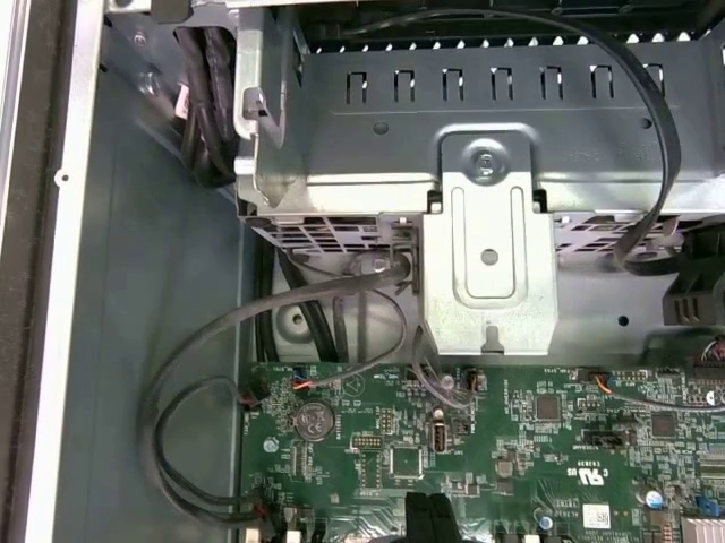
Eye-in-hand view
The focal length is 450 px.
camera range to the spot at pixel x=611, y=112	6 inches
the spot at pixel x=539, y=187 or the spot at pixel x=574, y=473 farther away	the spot at pixel x=574, y=473
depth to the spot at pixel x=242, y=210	6 inches
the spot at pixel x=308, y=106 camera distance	6 inches
